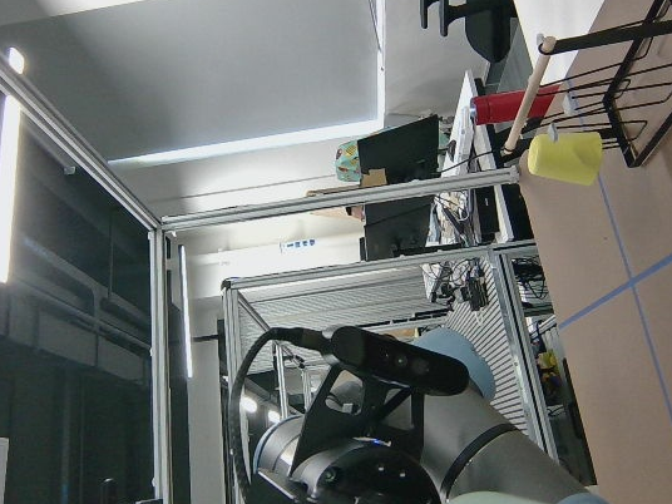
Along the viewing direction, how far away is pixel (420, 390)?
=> 13.3 in
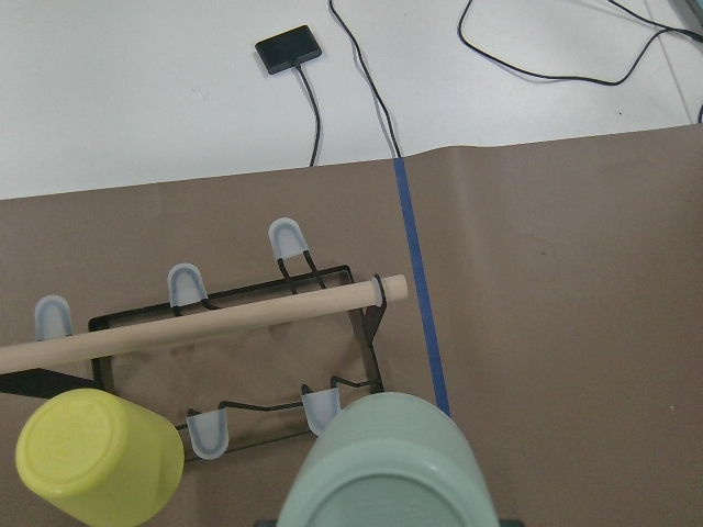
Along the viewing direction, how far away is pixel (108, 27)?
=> 25.7 in
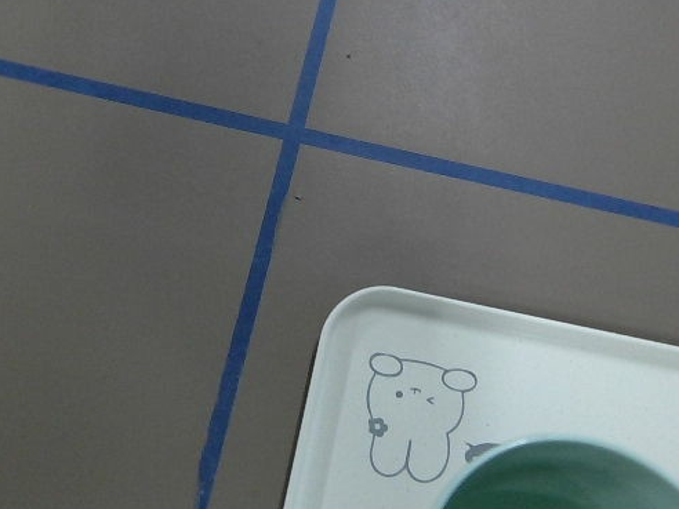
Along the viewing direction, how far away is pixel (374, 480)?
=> 13.1 in
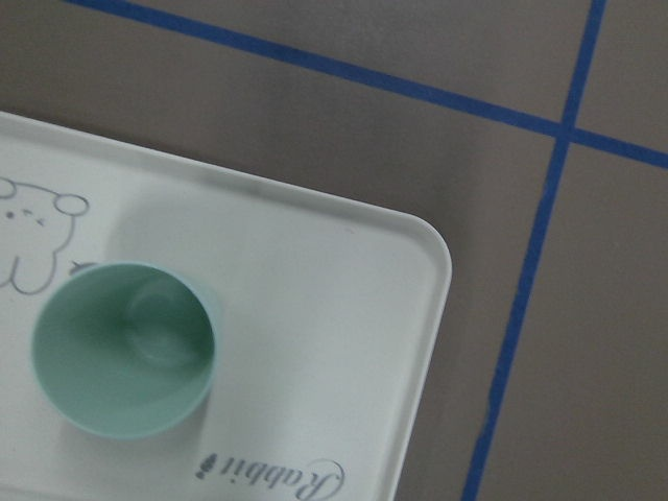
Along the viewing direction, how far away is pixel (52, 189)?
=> 11.0 in
